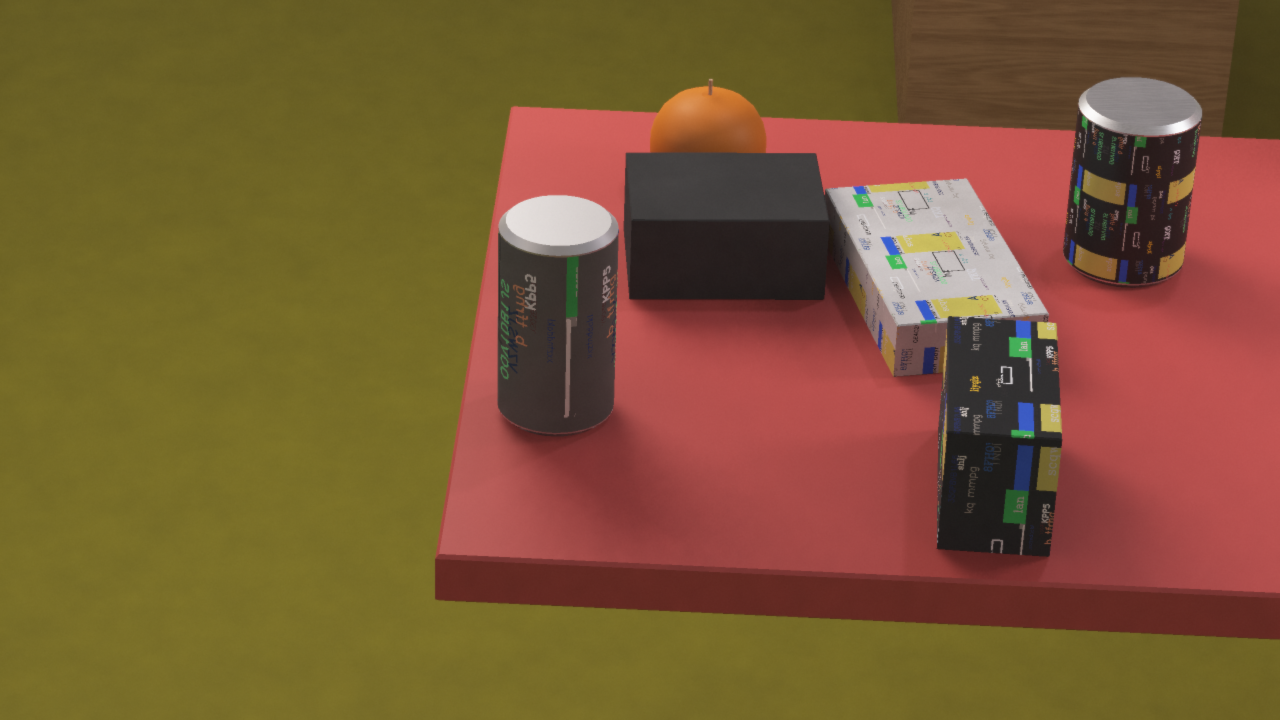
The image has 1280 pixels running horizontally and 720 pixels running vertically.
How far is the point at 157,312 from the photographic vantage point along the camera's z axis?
3.39m

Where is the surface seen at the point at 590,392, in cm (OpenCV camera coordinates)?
(-2.8, 1.8, 184.6)

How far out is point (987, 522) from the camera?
1.76m

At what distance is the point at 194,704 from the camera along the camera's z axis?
111.32 inches

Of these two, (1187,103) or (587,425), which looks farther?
(1187,103)

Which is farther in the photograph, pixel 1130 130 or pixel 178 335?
pixel 178 335

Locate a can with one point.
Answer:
[1131, 181]

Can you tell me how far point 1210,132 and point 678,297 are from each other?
1.77m

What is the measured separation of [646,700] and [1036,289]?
0.93m

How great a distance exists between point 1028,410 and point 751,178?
1.063 feet

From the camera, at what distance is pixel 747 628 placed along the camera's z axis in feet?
9.66

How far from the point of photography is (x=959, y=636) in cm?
294.3

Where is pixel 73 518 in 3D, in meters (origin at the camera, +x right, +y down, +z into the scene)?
(-0.523, 0.146, 3.065)

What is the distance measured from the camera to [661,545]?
1768mm

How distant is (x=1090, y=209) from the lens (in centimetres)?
200.3

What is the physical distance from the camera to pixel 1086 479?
1.83m

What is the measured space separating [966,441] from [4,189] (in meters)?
2.08

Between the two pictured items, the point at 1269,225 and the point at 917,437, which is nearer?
the point at 917,437
